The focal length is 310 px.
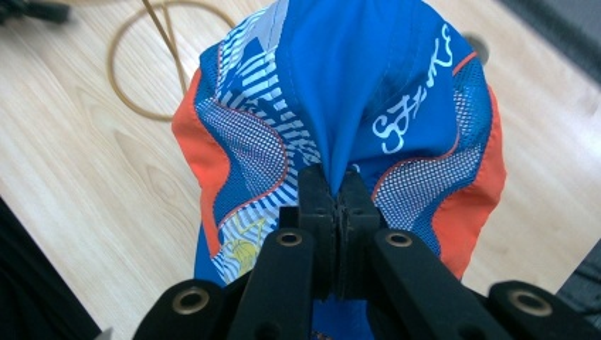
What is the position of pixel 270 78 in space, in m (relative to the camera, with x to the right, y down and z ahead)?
(-0.010, -0.031, 0.105)

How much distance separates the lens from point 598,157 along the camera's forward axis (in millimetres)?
367

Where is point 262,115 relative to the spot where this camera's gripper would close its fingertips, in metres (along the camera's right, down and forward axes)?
(-0.022, -0.026, -0.002)

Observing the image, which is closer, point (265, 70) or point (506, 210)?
point (265, 70)

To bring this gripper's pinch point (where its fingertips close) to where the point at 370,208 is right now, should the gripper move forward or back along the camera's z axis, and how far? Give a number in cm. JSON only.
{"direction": "back", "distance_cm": 3.1}

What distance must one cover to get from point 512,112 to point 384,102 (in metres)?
0.360

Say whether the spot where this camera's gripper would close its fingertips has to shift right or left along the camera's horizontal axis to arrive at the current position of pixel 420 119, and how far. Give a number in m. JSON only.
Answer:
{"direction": "right", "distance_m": 0.034}

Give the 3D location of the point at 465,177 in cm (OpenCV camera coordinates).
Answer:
(6.4, 0.3, 11.9)

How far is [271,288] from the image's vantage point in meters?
0.055

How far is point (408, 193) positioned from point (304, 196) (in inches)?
2.00

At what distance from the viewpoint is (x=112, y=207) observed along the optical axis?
327 mm

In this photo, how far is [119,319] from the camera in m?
0.304

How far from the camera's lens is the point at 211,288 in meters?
0.059

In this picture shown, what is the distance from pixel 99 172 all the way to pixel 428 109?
34.7 centimetres

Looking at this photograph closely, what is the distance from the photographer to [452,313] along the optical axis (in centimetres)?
5.0

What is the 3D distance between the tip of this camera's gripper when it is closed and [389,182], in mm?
25

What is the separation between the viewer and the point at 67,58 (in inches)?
14.24

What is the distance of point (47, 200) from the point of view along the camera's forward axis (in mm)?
325

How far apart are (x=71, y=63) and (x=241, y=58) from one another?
1.166 feet

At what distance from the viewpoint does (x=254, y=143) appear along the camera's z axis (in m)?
0.118

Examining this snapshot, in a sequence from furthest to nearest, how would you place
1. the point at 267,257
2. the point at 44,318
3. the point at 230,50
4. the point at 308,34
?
the point at 44,318 → the point at 230,50 → the point at 308,34 → the point at 267,257

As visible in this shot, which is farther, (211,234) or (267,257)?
(211,234)

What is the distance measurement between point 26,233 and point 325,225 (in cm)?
38.3

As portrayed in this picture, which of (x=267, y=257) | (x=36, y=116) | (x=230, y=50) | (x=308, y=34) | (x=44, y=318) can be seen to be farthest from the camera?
(x=36, y=116)

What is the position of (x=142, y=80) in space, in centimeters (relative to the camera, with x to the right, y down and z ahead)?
(-18.5, -10.5, 36.0)

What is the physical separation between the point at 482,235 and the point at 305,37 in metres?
0.329

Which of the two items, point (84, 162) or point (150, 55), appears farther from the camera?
point (150, 55)
